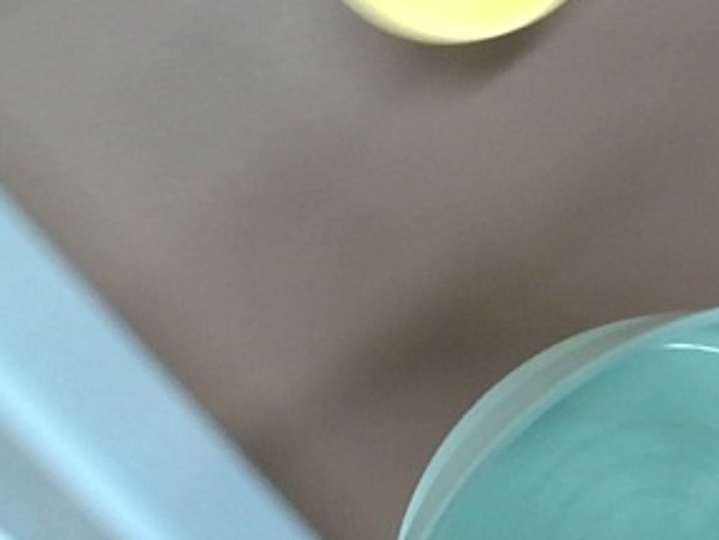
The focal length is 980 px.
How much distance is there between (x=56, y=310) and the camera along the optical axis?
321mm

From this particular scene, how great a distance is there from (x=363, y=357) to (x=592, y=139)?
0.12 meters

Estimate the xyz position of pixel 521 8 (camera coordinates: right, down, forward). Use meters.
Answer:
(0.049, -0.079, 0.292)

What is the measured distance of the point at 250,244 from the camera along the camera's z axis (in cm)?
35.3

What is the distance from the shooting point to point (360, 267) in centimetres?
35.5

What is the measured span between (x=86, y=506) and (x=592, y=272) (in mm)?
212

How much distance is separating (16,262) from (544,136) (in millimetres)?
180

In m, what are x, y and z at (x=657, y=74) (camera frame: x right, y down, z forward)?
(0.104, -0.068, 0.331)

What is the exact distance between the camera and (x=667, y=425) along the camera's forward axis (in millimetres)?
184

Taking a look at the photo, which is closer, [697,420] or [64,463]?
[697,420]

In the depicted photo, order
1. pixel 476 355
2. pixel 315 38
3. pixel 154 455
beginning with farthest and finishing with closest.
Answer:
pixel 476 355 > pixel 315 38 > pixel 154 455

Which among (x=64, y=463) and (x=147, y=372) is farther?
(x=147, y=372)

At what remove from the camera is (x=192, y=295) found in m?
0.36

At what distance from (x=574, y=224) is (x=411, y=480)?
118mm

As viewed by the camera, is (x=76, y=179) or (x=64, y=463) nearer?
(x=64, y=463)

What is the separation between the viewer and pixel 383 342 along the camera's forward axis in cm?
36.3

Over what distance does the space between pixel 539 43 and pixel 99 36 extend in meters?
0.15

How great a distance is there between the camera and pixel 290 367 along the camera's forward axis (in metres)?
0.37

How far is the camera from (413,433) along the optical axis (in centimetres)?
37.2

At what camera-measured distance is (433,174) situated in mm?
344

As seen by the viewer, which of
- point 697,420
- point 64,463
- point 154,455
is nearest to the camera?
point 697,420

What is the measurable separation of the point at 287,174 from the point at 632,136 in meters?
0.12

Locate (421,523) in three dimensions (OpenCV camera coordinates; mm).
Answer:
(10, 41, 157)
